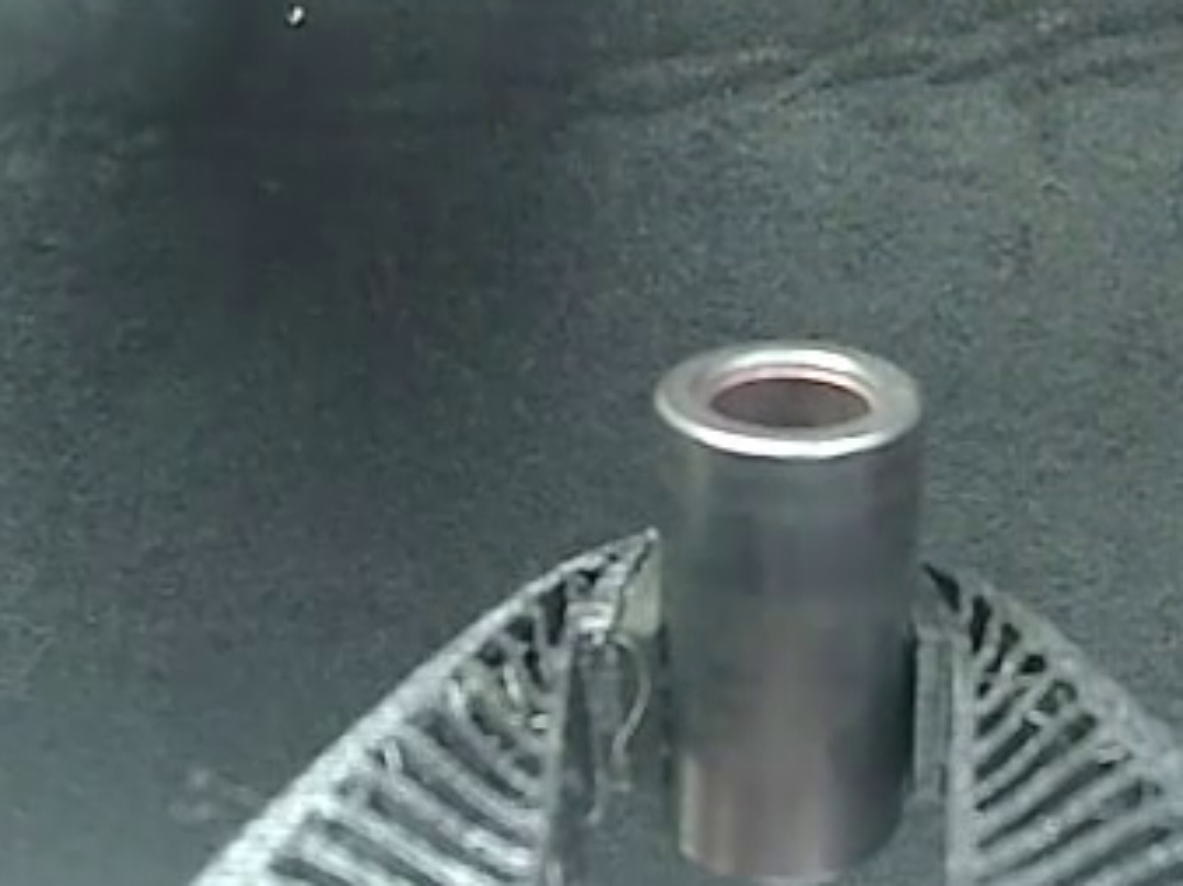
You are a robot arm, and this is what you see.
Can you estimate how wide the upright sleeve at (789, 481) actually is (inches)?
About 0.7 inches.
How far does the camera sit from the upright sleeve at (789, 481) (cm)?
It's 10.6 centimetres away.
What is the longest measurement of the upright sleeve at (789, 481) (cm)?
About 4.1 centimetres, I think.
